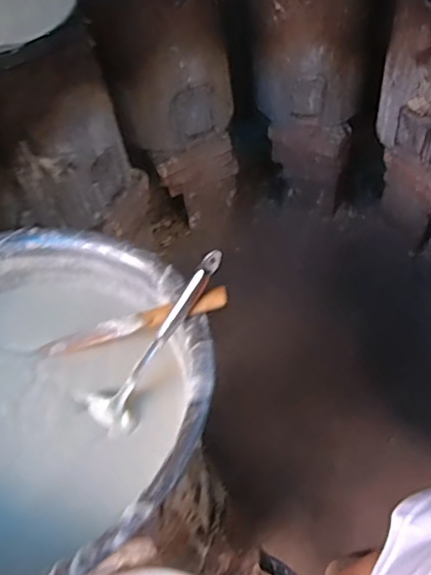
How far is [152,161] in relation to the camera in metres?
1.57

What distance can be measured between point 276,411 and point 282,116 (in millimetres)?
908

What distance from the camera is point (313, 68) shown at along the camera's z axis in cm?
144.3

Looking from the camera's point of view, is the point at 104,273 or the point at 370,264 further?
the point at 370,264

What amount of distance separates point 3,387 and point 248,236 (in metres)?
1.13

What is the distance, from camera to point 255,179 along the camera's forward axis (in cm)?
180.0

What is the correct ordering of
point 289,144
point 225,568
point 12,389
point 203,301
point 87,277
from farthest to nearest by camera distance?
point 289,144, point 225,568, point 87,277, point 12,389, point 203,301

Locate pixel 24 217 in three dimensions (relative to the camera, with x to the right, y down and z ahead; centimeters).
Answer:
(-38.3, -14.3, 111.6)

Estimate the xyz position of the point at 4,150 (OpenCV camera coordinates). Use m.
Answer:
(-0.435, -0.288, 1.151)

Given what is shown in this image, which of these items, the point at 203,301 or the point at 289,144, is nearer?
the point at 203,301

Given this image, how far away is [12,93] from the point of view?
1095 millimetres

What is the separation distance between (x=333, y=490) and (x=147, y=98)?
45.51 inches

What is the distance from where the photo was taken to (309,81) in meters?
1.47

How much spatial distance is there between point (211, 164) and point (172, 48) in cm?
37.6

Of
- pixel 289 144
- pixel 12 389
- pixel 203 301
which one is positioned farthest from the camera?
pixel 289 144

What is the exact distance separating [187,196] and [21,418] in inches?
43.29

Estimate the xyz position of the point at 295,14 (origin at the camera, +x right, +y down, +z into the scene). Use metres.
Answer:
(0.213, -0.720, 1.348)

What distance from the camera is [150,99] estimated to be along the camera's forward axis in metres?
1.44

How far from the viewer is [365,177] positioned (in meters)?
1.81

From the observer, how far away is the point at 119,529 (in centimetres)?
58.0

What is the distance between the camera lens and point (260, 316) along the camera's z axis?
176.1cm

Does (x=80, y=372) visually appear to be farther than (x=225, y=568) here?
No

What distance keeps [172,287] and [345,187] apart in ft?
4.00
